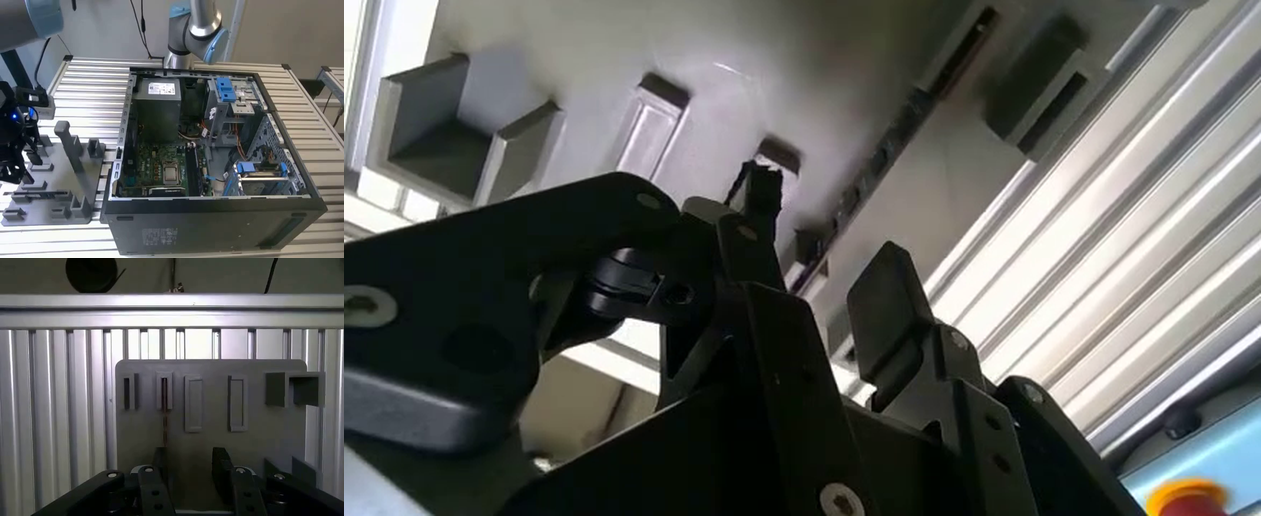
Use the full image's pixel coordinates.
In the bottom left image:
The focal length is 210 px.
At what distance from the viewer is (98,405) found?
23.1cm

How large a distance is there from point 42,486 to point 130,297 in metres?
0.229

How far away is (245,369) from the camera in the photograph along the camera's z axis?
0.740ft

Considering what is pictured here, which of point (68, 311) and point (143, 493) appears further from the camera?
point (68, 311)

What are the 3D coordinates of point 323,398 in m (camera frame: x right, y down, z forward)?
(0.139, 0.009, 0.193)

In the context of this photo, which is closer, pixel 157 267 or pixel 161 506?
pixel 161 506

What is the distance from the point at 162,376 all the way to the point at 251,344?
0.361ft

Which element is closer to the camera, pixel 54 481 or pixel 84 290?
pixel 54 481

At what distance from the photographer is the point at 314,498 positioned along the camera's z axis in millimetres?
88

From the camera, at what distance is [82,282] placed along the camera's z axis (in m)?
0.991

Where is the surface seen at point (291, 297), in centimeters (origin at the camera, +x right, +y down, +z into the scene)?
(13.3, -10.2, 23.3)

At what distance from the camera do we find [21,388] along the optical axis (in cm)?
22.8

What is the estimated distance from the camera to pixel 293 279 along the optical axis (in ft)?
3.423

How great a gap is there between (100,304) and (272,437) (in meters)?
0.234

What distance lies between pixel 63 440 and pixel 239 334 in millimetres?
226

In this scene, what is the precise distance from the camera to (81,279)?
990 millimetres

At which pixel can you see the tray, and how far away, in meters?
(209,440), 0.228 meters

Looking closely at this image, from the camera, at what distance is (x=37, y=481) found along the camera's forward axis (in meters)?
0.233
